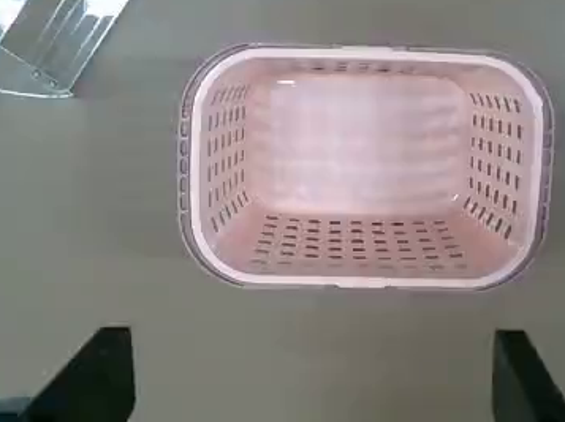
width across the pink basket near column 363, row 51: 20.0 centimeters.
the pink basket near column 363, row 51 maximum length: 30.1 centimeters.
